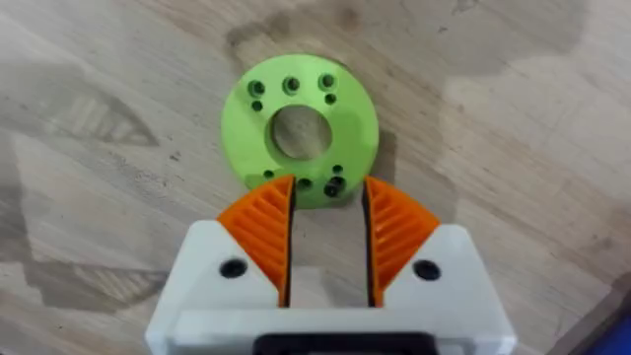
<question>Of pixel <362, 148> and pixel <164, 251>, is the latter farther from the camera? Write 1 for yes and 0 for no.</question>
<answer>1</answer>
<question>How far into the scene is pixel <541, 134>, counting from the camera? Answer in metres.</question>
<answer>0.196 m</answer>
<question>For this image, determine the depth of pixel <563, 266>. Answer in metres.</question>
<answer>0.220 m</answer>
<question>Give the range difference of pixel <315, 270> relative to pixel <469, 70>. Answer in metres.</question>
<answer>0.047 m</answer>
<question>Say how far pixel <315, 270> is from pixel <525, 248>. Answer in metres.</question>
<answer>0.130 m</answer>
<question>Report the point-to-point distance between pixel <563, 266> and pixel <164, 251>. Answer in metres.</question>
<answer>0.250 m</answer>
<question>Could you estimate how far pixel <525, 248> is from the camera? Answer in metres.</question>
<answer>0.218 m</answer>
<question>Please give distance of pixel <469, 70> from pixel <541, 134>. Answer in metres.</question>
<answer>0.054 m</answer>
